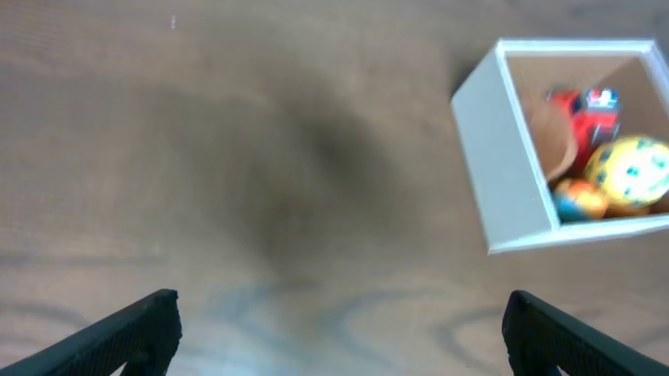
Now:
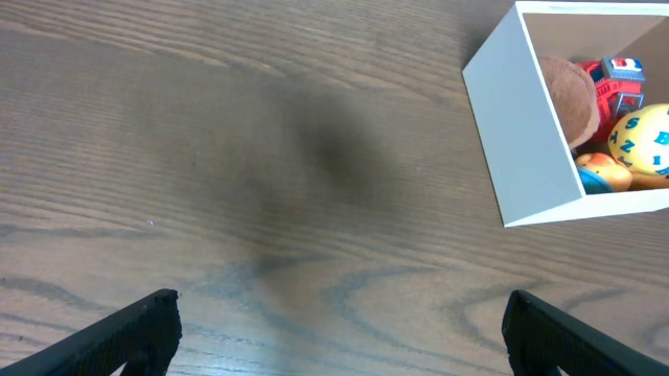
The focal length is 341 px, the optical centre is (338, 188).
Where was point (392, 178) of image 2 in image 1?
[384, 204]
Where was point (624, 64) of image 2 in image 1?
[600, 96]
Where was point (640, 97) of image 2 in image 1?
[615, 127]
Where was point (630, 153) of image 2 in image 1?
[605, 183]
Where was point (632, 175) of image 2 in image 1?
[608, 203]
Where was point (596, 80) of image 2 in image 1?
[574, 112]
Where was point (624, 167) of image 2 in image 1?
[600, 196]
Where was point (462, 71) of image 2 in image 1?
[450, 101]
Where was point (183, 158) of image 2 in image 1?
[187, 187]
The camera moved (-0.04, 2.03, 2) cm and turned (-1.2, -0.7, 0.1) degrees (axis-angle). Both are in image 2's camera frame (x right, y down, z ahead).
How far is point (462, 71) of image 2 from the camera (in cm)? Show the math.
Match in image 1: (450, 101)
Lens distortion: small
Without the rotation = (450, 101) rotated by (1.2, 0.7, -0.1) degrees = (455, 93)
Parallax in y = 93 - 71 = 22 px
Pixels from centre = 93 - 188 = -95 px
Depth = (focal length × move down - pixels from centre × move ahead) / parallax = (341 × 2.03 - (-95) × 2) / 22 = (692.23 - (-190)) / 22 = 882.23 / 22 = 40.1 cm
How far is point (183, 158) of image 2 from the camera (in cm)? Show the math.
Match in image 1: (187, 187)
Lens distortion: small
Without the rotation = (187, 187) rotated by (1.2, 0.7, -0.1) degrees = (192, 180)
Parallax in y = 180 - 158 = 22 px
Pixels from centre = 180 - 188 = -8 px
Depth = (focal length × move down - pixels from centre × move ahead) / parallax = (341 × 2.03 - (-8) × 2) / 22 = (692.23 - (-16)) / 22 = 708.23 / 22 = 32.2 cm
